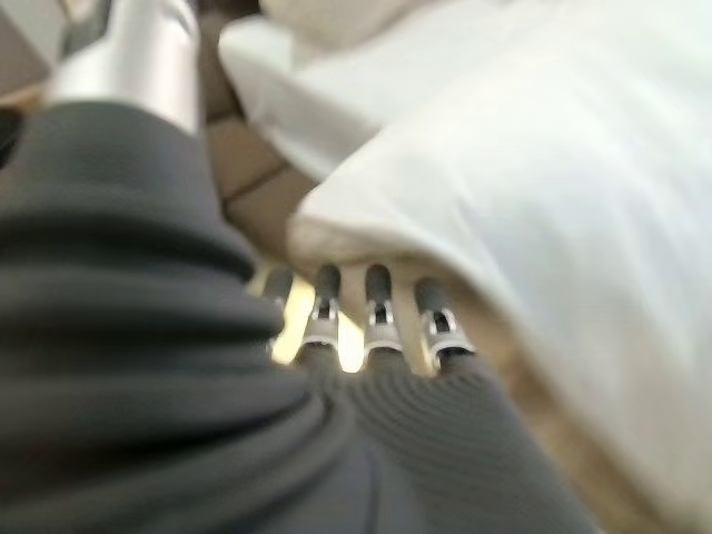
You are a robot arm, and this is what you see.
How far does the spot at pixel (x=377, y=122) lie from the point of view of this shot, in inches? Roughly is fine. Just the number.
19
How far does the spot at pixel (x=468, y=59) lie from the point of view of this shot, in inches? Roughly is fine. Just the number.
20
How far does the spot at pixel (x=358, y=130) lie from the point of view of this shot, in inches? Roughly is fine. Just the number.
21
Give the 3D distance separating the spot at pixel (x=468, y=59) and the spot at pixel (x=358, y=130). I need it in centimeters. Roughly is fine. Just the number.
20
